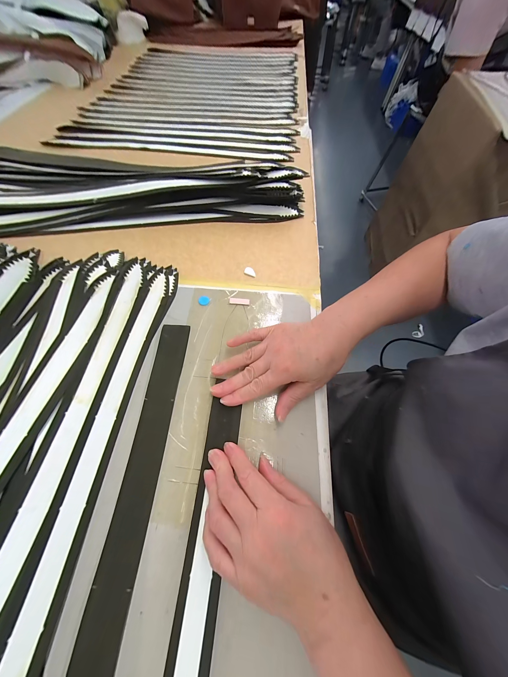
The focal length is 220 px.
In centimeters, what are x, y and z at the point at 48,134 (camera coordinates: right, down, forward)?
(-51.0, -50.6, 54.4)

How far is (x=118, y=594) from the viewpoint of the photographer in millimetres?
191

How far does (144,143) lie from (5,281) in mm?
475

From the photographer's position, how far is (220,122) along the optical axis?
23.95 inches

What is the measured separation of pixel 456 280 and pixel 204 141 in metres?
0.630

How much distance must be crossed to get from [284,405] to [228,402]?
65mm

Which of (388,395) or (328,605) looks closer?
(328,605)

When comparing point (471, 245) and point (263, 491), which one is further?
point (471, 245)

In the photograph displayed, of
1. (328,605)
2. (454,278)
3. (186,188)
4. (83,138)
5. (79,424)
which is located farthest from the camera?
(83,138)

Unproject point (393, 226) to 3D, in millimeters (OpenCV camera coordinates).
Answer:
(782, -628, 1226)

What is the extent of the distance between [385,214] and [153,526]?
5.591 ft

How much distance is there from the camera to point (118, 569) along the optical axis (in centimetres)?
19.8

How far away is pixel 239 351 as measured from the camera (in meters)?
0.295

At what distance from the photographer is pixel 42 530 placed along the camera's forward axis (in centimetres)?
19.3

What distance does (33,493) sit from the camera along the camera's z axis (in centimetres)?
19.6

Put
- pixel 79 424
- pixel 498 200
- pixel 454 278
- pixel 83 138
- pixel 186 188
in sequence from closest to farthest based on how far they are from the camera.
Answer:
pixel 79 424 → pixel 454 278 → pixel 186 188 → pixel 83 138 → pixel 498 200

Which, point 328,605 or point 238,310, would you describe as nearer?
point 328,605

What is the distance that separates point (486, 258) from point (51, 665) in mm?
526

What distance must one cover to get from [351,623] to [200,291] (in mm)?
362

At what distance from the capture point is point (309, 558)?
16.9 cm

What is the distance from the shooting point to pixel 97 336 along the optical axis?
0.261 meters

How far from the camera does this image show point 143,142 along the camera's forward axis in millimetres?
531

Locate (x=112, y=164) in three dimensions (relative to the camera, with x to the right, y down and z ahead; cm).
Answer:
(-30.6, -37.7, 47.5)
